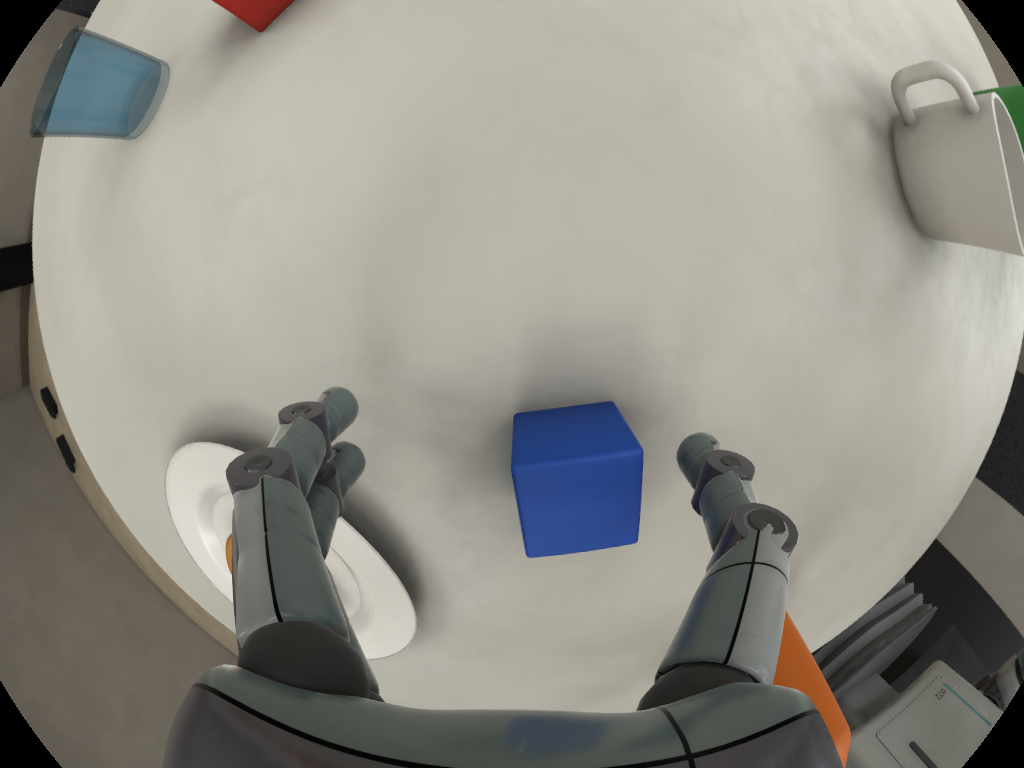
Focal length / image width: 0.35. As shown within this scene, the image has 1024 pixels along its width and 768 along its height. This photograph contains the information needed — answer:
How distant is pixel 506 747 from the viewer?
20 millimetres

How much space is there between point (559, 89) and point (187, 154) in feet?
0.686

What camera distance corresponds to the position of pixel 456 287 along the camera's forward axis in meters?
0.142

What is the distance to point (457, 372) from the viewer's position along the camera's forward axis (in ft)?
0.505

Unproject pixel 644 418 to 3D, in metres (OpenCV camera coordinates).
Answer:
(0.062, 0.016, 0.159)

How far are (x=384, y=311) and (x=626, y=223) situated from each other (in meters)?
0.109

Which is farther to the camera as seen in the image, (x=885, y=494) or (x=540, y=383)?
(x=885, y=494)

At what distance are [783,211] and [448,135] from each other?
15.9 centimetres

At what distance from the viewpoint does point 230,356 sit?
6.05 inches

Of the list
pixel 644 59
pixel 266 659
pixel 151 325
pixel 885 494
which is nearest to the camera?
pixel 266 659

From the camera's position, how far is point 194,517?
0.592ft

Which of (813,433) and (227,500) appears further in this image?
(227,500)

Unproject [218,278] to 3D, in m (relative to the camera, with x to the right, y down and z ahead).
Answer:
(-0.157, -0.056, 0.140)

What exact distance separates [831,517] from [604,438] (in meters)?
0.240

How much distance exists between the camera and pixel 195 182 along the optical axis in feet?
0.395

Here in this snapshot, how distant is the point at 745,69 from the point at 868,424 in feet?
0.771

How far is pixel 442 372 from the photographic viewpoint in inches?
6.07

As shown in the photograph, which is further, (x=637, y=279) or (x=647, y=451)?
(x=647, y=451)

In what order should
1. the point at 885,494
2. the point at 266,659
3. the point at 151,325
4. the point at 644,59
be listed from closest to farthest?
1. the point at 266,659
2. the point at 644,59
3. the point at 151,325
4. the point at 885,494

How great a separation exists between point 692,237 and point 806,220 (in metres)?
0.074

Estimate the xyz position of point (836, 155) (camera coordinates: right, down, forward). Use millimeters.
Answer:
(178, -126, 107)

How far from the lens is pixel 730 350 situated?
0.147 meters

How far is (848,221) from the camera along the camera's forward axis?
119mm
